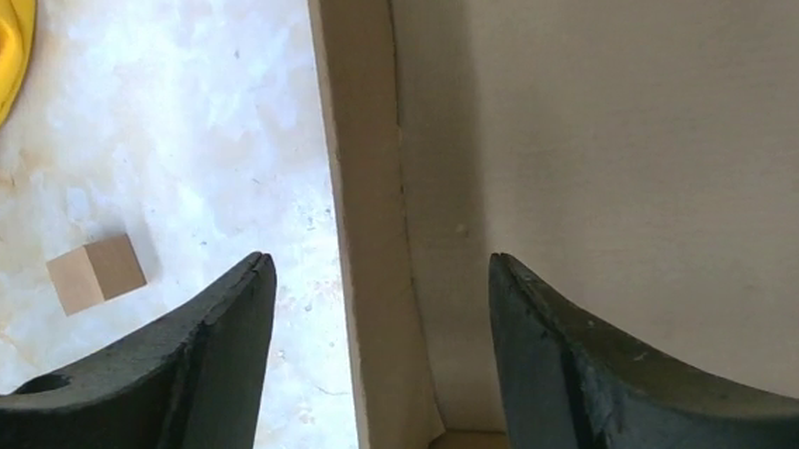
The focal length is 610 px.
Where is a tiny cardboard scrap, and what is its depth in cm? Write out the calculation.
Location: (94, 272)
Opposite edges: (85, 245), (106, 300)
Size in the image = √((106 − 85)² + (300 − 245)²) = 59 px
Physical size ≈ 2.4 cm
Distance from the camera = focal length × physical size / size in the image = 610 × 2.4 / 59 = 24.8 cm
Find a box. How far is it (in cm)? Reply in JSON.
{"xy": [640, 49], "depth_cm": 19.6}
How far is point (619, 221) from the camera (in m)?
0.20
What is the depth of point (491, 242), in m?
0.22
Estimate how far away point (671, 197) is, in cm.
19.8
